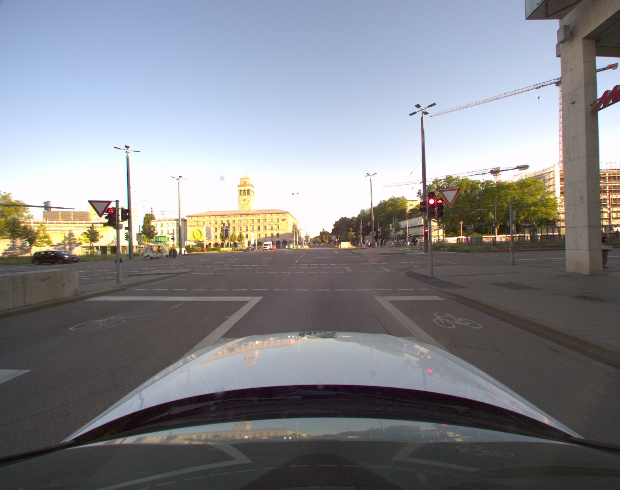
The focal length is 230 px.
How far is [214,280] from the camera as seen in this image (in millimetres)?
9947

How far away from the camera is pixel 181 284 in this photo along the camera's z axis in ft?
30.0

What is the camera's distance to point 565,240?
9.85 metres

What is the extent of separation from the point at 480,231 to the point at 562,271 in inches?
3219

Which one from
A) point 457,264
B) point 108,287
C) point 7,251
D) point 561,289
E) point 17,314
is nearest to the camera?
point 17,314

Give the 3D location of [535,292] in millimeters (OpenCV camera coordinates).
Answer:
(6380, 1391, 6701)

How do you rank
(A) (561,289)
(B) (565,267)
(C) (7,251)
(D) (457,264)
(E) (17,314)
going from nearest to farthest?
1. (E) (17,314)
2. (A) (561,289)
3. (B) (565,267)
4. (D) (457,264)
5. (C) (7,251)

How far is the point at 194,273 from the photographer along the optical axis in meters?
12.7

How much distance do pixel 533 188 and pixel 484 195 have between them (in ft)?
36.0

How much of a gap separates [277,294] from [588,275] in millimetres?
11797

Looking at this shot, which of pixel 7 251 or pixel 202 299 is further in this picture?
pixel 7 251

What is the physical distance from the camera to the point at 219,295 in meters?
7.02

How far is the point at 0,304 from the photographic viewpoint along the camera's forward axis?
507 cm

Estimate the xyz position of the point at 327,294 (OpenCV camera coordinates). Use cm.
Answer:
(40, 151, 695)

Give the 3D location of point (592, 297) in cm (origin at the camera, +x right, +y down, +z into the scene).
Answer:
(722, 138, 603)

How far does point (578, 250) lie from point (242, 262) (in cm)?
1956

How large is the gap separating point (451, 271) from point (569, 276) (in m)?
4.00

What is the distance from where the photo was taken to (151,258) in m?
30.4

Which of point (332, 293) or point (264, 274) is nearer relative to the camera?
point (332, 293)

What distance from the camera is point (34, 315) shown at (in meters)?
5.16

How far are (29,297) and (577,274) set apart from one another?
17612 mm

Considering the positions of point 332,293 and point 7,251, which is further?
point 7,251

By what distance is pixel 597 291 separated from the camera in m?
6.57
